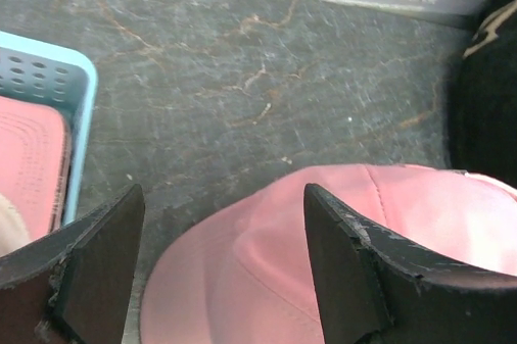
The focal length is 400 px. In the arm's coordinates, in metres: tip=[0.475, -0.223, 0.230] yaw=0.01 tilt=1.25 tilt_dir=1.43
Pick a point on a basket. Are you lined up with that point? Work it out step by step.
Basket: pixel (22, 68)
Spot straight below the gripper: (122, 244)
Offset right in the picture ~ -0.089 m
Offset up in the picture ~ 0.112 m
Picture right, in the arm's axes = (cos(yaw), sin(yaw)) = (cos(0.01), sin(0.01)) = (1.000, 0.010)
Picture up, in the arm's axes = (-sin(yaw), cos(yaw)) = (-0.010, 1.000)
Move = offset right * picture right + offset up * picture up = -0.089 * (1.000, 0.010) + 0.112 * (-0.010, 1.000) = (-0.090, 0.111) m
Target = tip + move = (0.475, -0.223) + (-0.090, 0.111) = (0.385, -0.112) m
Distance to move = sqrt((-0.090)**2 + 0.111**2) = 0.143 m
Lined up (within 0.02 m)? 0.143 >= 0.02, so no
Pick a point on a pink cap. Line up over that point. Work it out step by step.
Pink cap: pixel (254, 295)
Spot straight below the gripper: (122, 244)
Offset right in the picture ~ 0.042 m
Offset up in the picture ~ -0.037 m
Picture right, in the arm's axes = (cos(yaw), sin(yaw)) = (cos(0.01), sin(0.01)) = (1.000, 0.010)
Picture up, in the arm's axes = (-sin(yaw), cos(yaw)) = (-0.010, 1.000)
Move = offset right * picture right + offset up * picture up = 0.042 * (1.000, 0.010) + (-0.037) * (-0.010, 1.000) = (0.042, -0.037) m
Target = tip + move = (0.475, -0.223) + (0.042, -0.037) = (0.517, -0.260) m
Distance to move = sqrt(0.042**2 + (-0.037)**2) = 0.056 m
Lined up to begin with (within 0.02 m)? 0.056 >= 0.02, so no
